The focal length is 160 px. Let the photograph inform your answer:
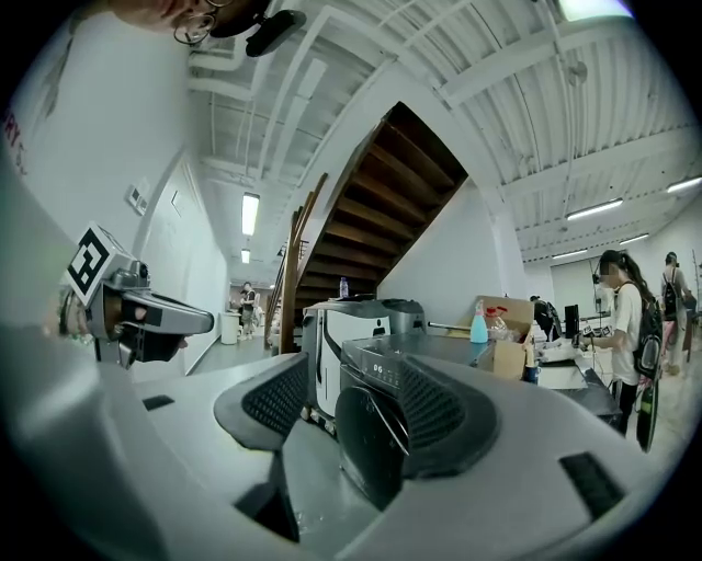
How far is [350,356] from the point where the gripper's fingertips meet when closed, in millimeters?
708

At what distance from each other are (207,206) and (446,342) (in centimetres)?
308.2

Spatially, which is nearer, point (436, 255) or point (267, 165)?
point (267, 165)

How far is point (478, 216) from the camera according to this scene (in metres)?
1.595

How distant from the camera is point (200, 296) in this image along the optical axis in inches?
81.62

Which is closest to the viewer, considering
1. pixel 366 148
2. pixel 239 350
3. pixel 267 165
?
pixel 366 148

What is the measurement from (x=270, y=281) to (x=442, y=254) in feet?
14.256

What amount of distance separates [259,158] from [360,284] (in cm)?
208.6

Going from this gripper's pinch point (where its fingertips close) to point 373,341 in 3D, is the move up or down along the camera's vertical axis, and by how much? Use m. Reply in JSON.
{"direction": "down", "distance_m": 0.286}

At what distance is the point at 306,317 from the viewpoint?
4.400 ft

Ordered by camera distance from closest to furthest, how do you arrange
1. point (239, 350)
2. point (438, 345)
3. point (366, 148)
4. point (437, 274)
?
point (438, 345) → point (366, 148) → point (437, 274) → point (239, 350)

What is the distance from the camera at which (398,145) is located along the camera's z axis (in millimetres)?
1236

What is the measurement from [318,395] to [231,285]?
4286 millimetres

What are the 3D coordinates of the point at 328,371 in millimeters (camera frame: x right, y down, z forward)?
(-165, 664, 1060)

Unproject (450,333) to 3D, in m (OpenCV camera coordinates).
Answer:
(0.700, 0.406, 1.054)

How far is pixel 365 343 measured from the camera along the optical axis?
785 millimetres

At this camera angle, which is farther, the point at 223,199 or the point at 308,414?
the point at 223,199

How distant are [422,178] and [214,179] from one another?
7.830 feet

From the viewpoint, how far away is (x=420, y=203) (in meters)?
1.837

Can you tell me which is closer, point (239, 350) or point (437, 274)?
point (437, 274)

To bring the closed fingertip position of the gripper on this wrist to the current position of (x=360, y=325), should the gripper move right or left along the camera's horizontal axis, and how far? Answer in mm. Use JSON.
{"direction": "right", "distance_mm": 62}

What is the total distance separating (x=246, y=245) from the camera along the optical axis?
11.542 feet

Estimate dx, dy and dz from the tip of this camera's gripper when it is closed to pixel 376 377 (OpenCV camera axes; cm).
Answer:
(9.8, 32.2, 45.3)

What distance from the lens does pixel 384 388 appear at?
518mm

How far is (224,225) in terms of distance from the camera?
2.641 m

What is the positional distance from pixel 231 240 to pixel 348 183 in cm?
330.2

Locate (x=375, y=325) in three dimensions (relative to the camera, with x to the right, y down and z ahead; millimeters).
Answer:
(170, 355, 1166)
